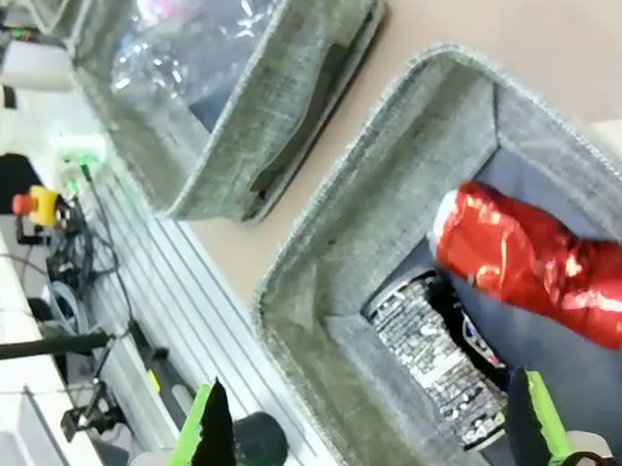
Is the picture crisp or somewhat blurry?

Somewhat blurry

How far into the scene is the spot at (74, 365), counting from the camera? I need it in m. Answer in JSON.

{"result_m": 0.850}

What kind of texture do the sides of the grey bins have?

A woven, fabric-like texture

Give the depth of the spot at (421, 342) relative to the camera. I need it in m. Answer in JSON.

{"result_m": 0.312}

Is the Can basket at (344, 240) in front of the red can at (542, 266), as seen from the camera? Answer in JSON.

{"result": false}

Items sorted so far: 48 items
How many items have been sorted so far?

So far, 48 items have been sorted.

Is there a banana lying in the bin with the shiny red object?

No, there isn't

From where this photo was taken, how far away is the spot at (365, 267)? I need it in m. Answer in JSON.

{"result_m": 0.353}

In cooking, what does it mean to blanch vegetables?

Boil them briefly, then cool them quickly

